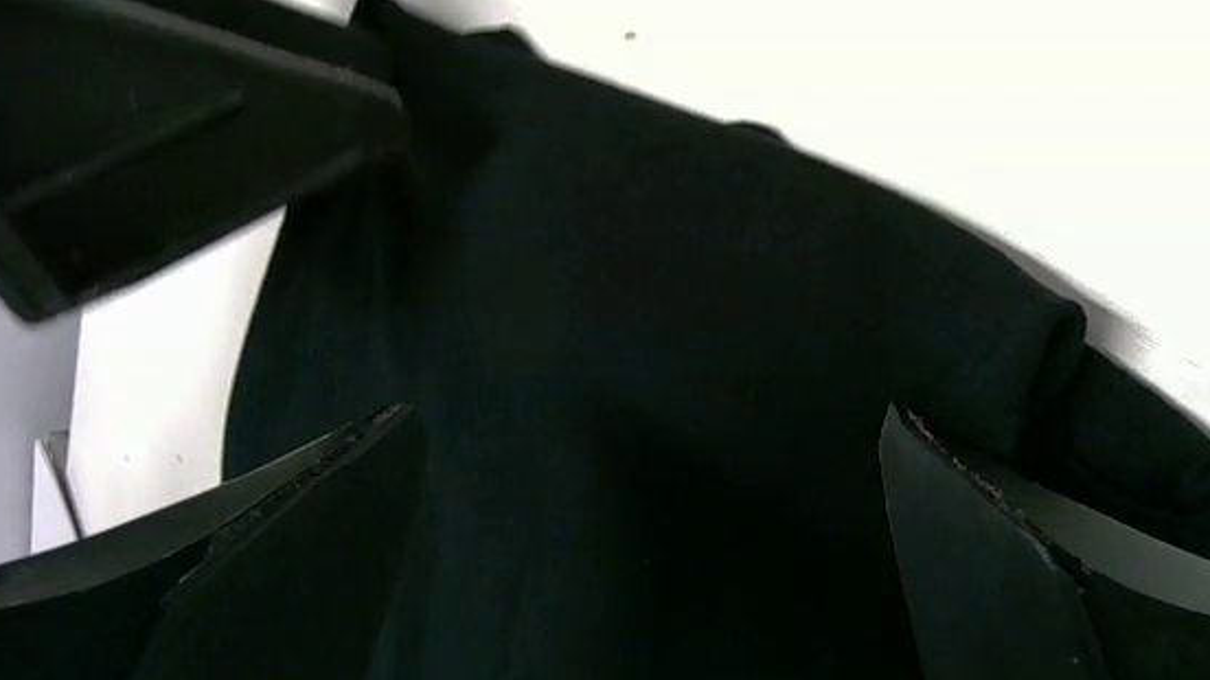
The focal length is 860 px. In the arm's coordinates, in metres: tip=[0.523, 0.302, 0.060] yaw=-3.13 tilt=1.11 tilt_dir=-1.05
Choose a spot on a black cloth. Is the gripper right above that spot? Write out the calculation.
Black cloth: pixel (652, 323)
Where the gripper would land: (746, 413)
Error right in the picture: about -0.026 m
Error up in the picture: about 0.018 m
Picture right, in the arm's axes = (cos(yaw), sin(yaw)) = (cos(-3.13), sin(-3.13)) = (-1.000, -0.012)
Picture up, in the arm's axes = (-sin(yaw), cos(yaw)) = (0.012, -1.000)
Move = error right * picture right + error up * picture up = -0.026 * (-1.000, -0.012) + 0.018 * (0.012, -1.000) = (0.026, -0.018) m
New position = tip + move = (0.523, 0.302) + (0.026, -0.018) = (0.549, 0.284) m
Distance to move = sqrt(0.026^2 + (-0.018)^2) = 0.032 m
Lined up (within 0.02 m)? 0.032 >= 0.02, so no
